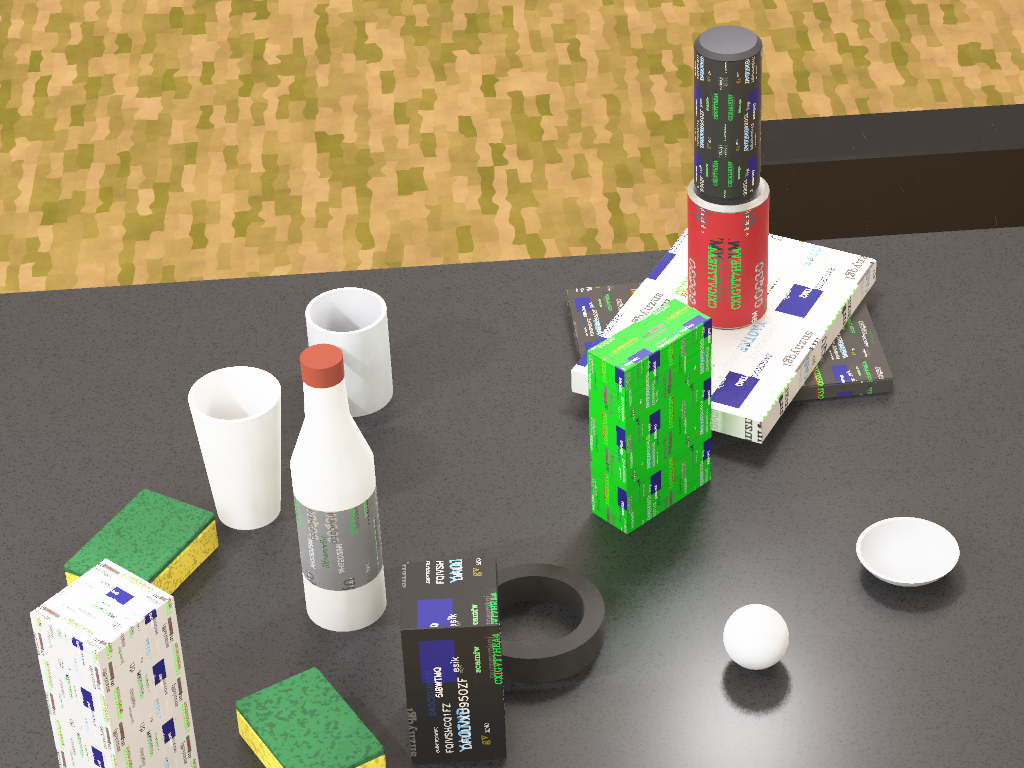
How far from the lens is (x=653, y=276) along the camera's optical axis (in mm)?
2299

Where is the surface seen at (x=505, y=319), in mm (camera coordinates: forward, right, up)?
(2320, -6, 55)

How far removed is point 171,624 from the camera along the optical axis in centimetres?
173.7

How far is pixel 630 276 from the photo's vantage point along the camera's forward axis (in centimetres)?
236.5

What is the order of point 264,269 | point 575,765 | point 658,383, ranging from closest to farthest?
1. point 575,765
2. point 658,383
3. point 264,269

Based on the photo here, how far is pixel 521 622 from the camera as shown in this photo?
2009 millimetres

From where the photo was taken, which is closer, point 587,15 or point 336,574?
point 336,574

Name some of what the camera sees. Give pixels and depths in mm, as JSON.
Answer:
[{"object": "can", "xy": [727, 112], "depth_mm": 2111}, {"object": "box", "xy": [453, 660], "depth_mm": 1837}]

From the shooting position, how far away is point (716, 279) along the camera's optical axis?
7.216 feet

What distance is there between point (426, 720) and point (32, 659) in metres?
0.32

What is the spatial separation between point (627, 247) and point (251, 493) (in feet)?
5.94

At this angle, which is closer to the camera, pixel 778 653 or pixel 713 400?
pixel 778 653

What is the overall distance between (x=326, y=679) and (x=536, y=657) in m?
0.15

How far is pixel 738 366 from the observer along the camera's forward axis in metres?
2.19

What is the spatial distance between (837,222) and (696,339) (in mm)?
1676

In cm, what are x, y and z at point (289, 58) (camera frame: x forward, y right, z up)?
(430.3, -35.3, 51.6)

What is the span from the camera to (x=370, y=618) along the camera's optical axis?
6.597 ft

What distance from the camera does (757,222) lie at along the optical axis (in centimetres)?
217.4
